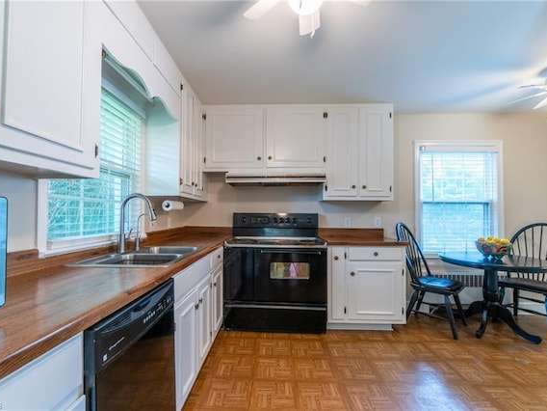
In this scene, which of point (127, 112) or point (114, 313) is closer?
point (114, 313)

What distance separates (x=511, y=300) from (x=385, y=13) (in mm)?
3389

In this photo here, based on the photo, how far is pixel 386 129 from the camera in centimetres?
281

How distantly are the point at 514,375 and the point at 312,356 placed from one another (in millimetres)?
1364

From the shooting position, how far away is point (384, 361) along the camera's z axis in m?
2.06

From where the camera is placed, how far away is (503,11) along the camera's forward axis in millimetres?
1557

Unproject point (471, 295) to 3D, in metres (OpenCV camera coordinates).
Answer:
(2.22, 1.01, 3.11)

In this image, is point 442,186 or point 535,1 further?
point 442,186

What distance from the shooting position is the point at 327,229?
309 centimetres

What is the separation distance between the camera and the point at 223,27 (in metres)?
1.65

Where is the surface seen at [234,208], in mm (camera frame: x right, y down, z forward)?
(-450, 38, 3123)

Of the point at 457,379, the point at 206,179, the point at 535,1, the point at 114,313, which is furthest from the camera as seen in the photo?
the point at 206,179

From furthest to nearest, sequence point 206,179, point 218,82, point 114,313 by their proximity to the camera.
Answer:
point 206,179 → point 218,82 → point 114,313

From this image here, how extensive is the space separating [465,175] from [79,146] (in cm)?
361

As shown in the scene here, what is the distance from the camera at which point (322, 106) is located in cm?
283

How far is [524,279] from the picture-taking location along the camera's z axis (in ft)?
8.84

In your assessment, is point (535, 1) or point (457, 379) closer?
point (535, 1)

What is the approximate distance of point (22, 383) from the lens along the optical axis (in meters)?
0.53

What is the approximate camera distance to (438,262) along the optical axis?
3.13m

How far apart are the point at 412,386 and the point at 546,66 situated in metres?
2.56

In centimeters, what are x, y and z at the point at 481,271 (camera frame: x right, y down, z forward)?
(233, 74, 311)

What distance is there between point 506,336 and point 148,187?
11.0ft

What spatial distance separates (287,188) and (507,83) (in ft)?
7.14
